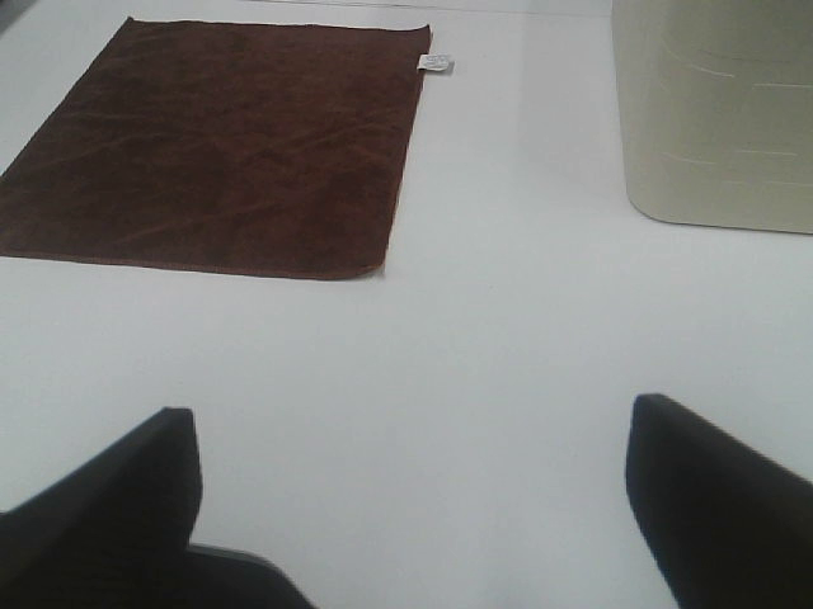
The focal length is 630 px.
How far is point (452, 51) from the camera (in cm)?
63.1
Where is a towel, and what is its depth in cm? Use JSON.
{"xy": [216, 140], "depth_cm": 54.8}
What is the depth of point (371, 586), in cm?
32.7
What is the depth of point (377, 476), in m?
0.363
